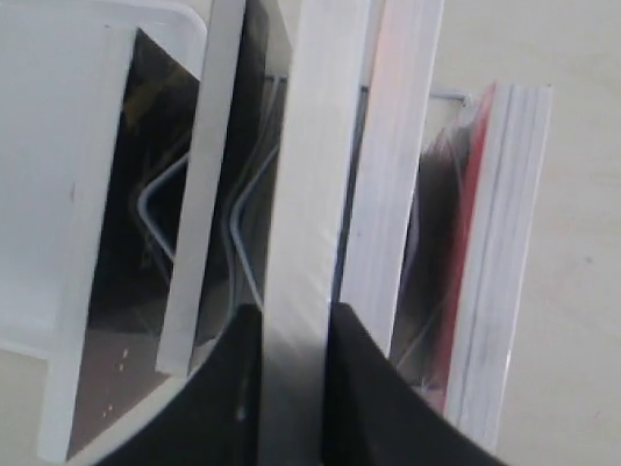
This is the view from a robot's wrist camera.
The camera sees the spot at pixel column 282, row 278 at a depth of 9.5 centimetres.
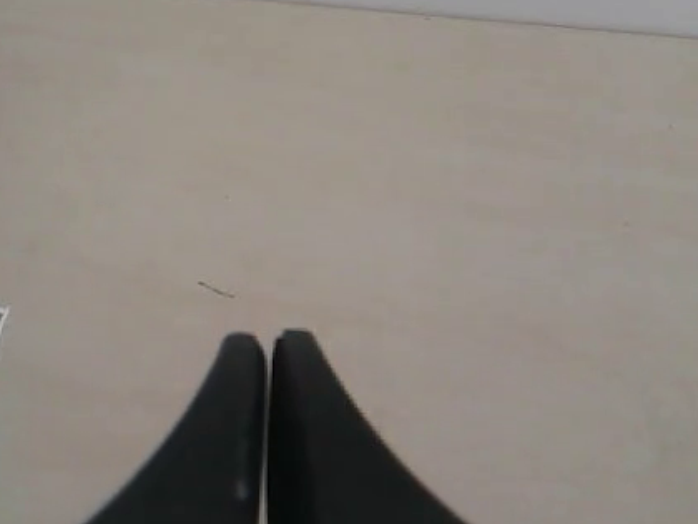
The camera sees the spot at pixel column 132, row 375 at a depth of 43.7 centimetres.
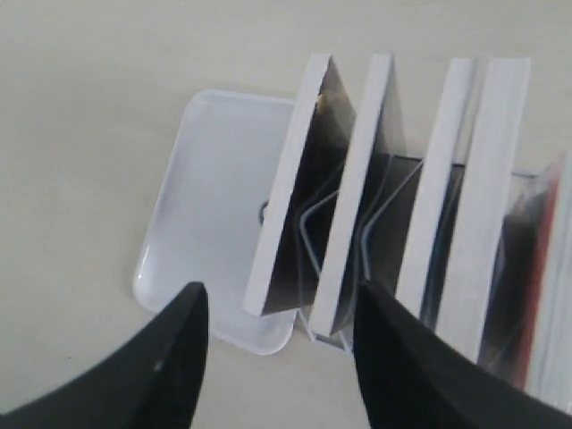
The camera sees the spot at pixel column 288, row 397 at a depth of 41.4 centimetres.
